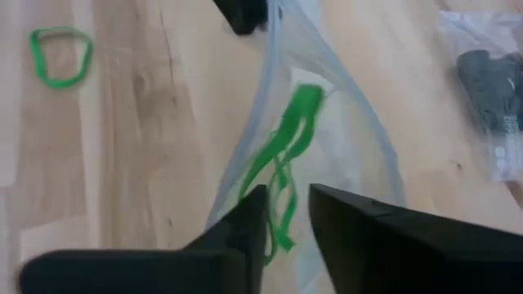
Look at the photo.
L/R of the bag near [315, 140] w.r.t. gripper - Right.
the bag near [315, 140] distance along gripper axis - 10 cm.
